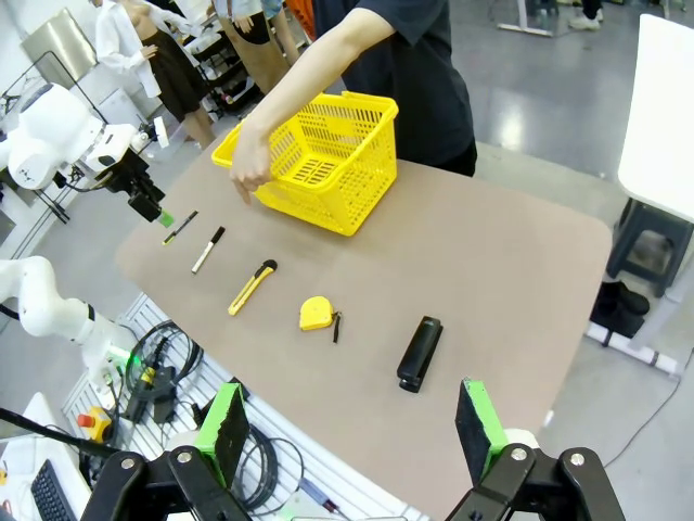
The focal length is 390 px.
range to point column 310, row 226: 85.8 centimeters
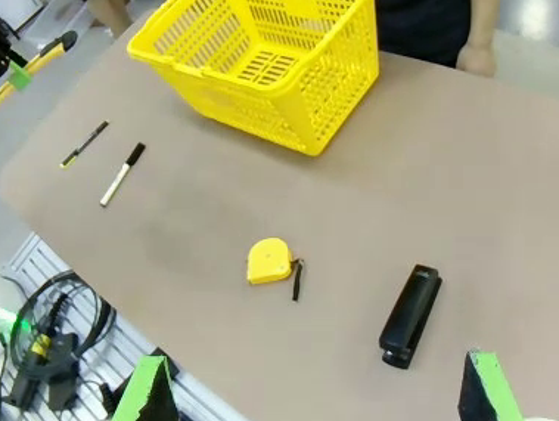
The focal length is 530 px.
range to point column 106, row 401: 83.5 centimeters
